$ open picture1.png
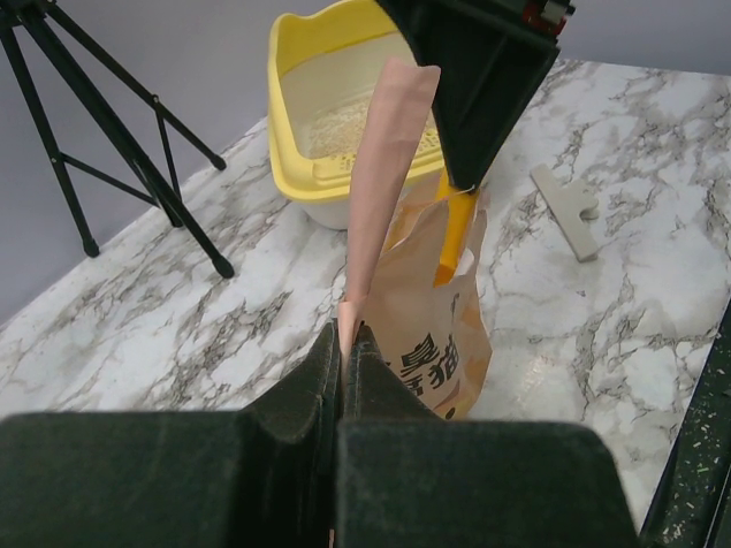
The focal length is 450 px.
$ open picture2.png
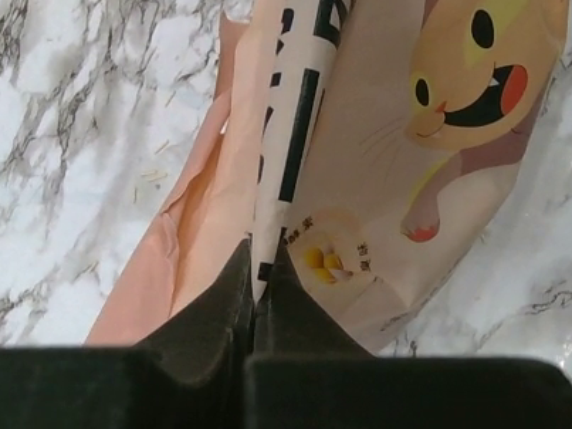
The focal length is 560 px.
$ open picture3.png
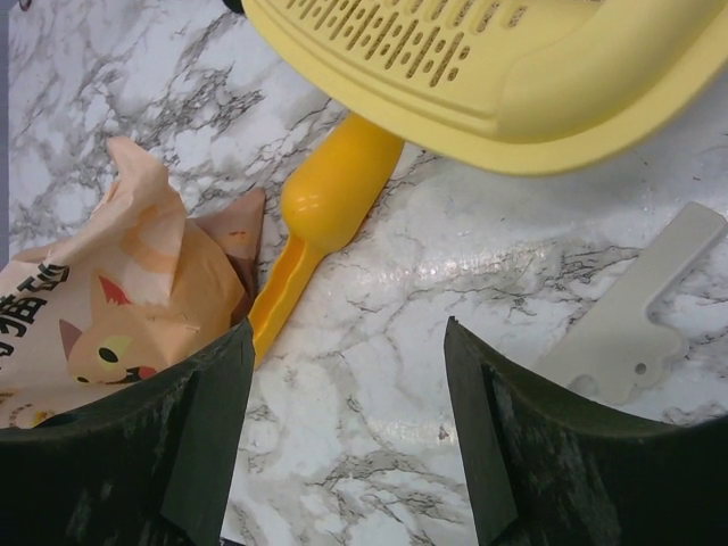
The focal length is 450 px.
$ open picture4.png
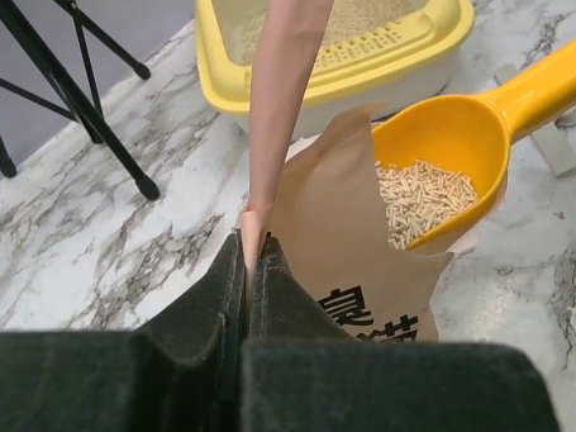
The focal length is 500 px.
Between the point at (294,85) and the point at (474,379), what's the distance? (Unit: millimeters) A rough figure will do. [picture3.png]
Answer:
319 millimeters
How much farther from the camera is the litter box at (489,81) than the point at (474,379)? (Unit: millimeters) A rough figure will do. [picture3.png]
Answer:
65 millimeters
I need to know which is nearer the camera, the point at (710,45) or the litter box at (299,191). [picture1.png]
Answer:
the litter box at (299,191)
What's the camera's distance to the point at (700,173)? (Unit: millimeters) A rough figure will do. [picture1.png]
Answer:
486 millimeters
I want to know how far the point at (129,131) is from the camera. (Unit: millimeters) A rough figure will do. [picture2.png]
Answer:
321 millimeters
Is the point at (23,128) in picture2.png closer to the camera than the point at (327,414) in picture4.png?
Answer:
no
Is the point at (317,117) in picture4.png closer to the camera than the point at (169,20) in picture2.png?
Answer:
no
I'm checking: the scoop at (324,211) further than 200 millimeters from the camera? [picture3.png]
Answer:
yes
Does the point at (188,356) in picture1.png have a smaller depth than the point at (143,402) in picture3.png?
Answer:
no
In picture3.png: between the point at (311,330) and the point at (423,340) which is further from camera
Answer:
the point at (311,330)
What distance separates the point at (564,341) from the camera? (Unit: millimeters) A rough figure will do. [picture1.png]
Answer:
398 millimeters
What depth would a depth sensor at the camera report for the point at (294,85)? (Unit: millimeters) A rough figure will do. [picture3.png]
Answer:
359 millimeters
